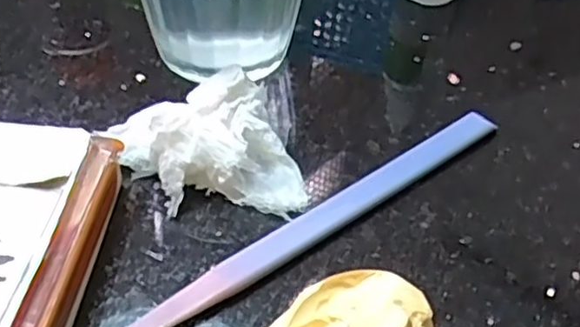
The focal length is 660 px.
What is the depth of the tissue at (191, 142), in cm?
18.4
